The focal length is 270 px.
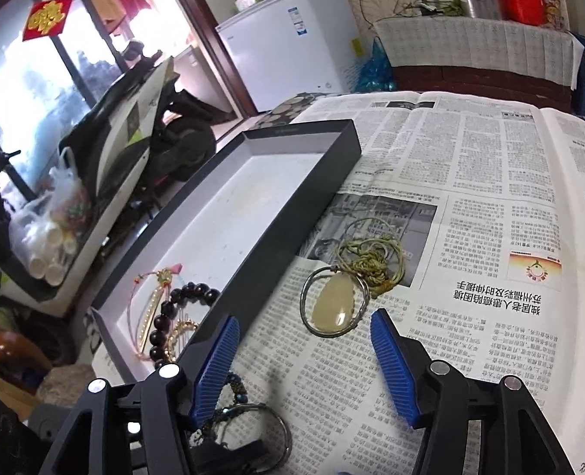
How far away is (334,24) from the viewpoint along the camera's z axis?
127.6cm

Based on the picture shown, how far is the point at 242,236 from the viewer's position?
253 mm

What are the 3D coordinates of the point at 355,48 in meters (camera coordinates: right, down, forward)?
(0.419, -1.333, 1.492)

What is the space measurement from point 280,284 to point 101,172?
116.3cm

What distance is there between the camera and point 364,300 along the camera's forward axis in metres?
0.159

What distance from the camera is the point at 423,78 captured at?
1.282 metres

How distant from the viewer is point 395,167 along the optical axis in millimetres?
234

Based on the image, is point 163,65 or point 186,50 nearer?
point 163,65

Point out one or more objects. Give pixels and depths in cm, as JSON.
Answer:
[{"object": "pendant", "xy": [335, 307], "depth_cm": 16.2}, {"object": "box", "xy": [263, 189], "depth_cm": 29.5}]

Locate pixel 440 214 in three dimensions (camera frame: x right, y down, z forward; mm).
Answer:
(111, -18, 179)

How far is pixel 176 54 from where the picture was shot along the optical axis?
1.817m

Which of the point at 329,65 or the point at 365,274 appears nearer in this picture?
the point at 365,274

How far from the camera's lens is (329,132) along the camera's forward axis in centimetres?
27.3

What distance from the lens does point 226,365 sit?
0.094m

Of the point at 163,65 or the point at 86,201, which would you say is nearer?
the point at 86,201

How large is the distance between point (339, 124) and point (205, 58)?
7.245 feet

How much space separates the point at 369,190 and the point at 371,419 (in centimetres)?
18.1

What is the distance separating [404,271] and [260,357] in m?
0.111
